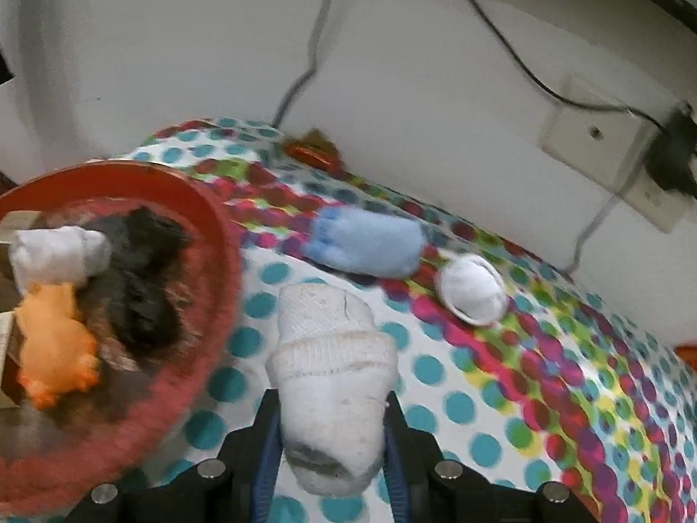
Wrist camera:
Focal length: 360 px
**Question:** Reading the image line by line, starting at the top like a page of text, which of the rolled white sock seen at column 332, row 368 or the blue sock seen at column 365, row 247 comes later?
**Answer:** the rolled white sock

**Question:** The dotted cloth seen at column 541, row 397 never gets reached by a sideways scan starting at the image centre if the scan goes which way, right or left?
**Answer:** left

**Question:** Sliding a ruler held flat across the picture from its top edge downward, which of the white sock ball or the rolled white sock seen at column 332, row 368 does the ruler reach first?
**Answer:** the white sock ball

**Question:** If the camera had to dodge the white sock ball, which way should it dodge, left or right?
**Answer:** left

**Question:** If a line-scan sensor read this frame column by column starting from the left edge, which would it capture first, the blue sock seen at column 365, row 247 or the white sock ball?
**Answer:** the blue sock

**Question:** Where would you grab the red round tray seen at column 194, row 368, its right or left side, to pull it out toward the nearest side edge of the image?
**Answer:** left

